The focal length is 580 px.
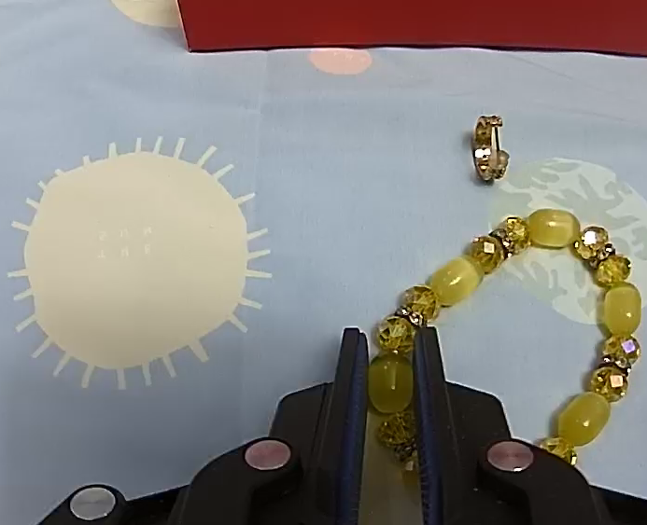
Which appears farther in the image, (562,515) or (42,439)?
(42,439)

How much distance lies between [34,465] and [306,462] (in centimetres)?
7.5

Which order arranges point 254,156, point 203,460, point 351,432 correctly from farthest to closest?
point 254,156 → point 203,460 → point 351,432

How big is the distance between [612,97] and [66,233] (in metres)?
0.171

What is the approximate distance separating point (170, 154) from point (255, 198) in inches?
1.13

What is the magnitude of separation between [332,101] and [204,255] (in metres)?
0.059

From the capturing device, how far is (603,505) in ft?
0.237

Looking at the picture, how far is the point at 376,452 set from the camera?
0.122m

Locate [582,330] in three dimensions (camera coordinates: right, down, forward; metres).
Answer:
(0.064, 0.018, 0.133)

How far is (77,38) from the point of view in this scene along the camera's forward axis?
174 mm

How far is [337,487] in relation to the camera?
80 mm

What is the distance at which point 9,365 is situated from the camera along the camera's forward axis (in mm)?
128

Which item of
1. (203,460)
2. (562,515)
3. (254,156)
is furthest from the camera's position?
(254,156)

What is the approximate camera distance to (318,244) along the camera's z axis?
14.3 centimetres

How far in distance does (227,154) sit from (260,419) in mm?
71

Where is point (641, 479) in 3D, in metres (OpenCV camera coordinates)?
(0.074, 0.055, 0.116)

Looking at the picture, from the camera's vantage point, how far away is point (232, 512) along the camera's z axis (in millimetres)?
72

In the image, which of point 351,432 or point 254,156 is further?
point 254,156

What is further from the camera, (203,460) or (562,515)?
(203,460)

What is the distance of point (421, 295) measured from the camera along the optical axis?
135 millimetres

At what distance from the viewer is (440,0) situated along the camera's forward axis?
154 millimetres

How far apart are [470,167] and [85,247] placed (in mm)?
106

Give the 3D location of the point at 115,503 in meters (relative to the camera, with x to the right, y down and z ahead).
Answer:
(-0.031, 0.036, 0.075)
